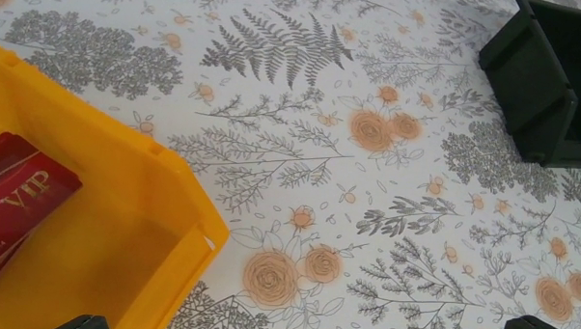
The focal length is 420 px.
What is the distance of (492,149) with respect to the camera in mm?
429

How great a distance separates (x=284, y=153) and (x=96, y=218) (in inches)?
5.83

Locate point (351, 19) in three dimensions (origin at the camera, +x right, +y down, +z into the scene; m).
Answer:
(0.067, -0.157, 0.463)

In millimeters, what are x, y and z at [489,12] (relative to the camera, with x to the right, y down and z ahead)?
(269, -205, 565)

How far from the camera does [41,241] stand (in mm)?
255

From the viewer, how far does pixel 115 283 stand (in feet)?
0.840

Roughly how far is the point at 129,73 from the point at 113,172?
11.8 cm

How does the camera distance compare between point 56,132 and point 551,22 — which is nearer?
point 56,132

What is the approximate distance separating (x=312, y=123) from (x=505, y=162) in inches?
8.36

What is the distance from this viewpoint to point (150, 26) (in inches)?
14.59

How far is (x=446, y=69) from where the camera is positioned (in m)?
0.472

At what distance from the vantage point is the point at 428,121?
420 millimetres

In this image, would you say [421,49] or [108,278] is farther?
[421,49]

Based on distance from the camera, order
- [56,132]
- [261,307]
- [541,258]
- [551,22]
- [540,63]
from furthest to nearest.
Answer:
[551,22] → [540,63] → [541,258] → [261,307] → [56,132]

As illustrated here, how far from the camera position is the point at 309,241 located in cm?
31.2

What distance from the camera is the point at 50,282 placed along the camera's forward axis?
0.805 ft

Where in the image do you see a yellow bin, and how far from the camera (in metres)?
(149, 247), 0.272 metres

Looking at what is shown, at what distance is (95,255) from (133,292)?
0.034m
